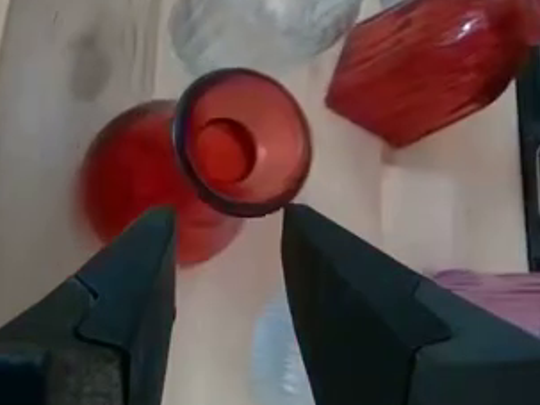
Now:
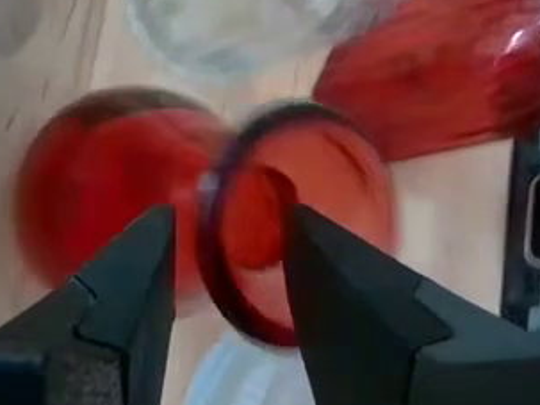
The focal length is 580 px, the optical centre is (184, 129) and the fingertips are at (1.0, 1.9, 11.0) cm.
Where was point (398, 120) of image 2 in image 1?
[392, 109]
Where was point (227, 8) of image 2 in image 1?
[233, 42]
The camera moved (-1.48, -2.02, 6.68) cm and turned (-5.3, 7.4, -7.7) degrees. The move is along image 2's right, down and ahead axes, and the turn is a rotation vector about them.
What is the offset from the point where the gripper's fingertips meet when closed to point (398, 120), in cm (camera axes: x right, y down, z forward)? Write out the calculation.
In image 1: (392, 109)
Lens distortion: small
Corrected for the turn = (392, 109) rotated by (5.3, -7.4, 7.7) degrees = (316, 79)
Shift in x = 316 - 398 = -82 px
Pixels from centre = 316 - 184 = 132 px
Depth = (focal length × move right - pixels from centre × move ahead) / shift = (580 × (-1.48) - 132 × 6.68) / (-82) = (-858.4 - 881.76) / (-82) = -1740.16 / (-82) = 21.2 cm
Right of the camera = (x - centre x) × depth / focal length = (398 - 184) × 21.2 / 580 = 7.8 cm
Down from the camera = (y - centre y) × depth / focal length = (120 - 129) × 21.2 / 580 = -0.3 cm
From the fingertips = (right, down, depth) - fingertips = (7.8, -0.3, 21.2) - (1.0, 1.9, 11.0) = (6.8, -2.2, 10.2) cm
Between the fingers? no
